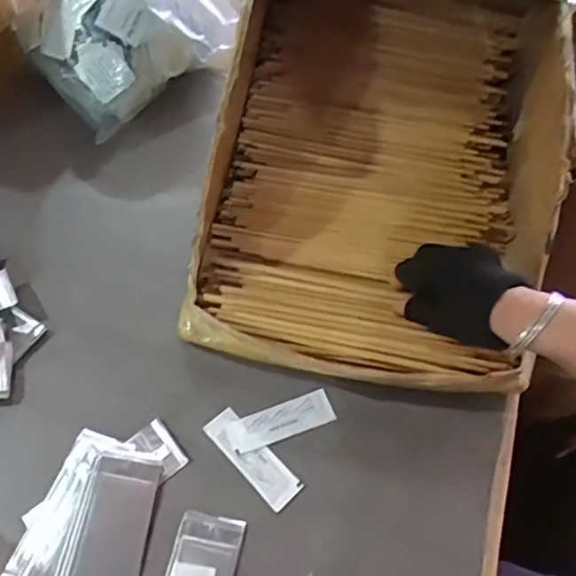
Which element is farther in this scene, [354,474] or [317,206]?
[317,206]

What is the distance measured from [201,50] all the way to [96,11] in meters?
0.14

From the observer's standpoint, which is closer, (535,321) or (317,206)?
(535,321)

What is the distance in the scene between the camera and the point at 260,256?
0.57 meters

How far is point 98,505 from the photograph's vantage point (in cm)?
44.4

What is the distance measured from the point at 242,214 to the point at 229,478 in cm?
26.2

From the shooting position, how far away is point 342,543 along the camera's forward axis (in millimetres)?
447

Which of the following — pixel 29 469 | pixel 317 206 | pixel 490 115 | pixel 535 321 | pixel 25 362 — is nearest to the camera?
pixel 535 321

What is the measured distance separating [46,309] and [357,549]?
357mm

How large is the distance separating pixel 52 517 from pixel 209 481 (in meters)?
0.12

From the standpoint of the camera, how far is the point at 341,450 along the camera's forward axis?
489mm

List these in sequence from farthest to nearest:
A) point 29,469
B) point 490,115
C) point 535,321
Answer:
1. point 490,115
2. point 29,469
3. point 535,321

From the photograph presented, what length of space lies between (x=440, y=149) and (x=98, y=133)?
1.282ft

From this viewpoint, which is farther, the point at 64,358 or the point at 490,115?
the point at 490,115

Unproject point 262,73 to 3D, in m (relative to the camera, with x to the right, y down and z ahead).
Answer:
(-0.029, -0.248, 0.665)

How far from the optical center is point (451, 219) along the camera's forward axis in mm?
583

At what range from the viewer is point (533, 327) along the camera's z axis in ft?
1.41

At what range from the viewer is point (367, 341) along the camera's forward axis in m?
0.51

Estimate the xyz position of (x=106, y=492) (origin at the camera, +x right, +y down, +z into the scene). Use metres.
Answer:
(-0.142, 0.160, 0.451)

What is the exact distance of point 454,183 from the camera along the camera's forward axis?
1.957 feet

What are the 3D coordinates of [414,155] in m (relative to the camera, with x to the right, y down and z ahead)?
(0.133, -0.139, 0.605)

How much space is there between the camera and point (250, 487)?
46.9 cm

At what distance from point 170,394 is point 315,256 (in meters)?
0.19
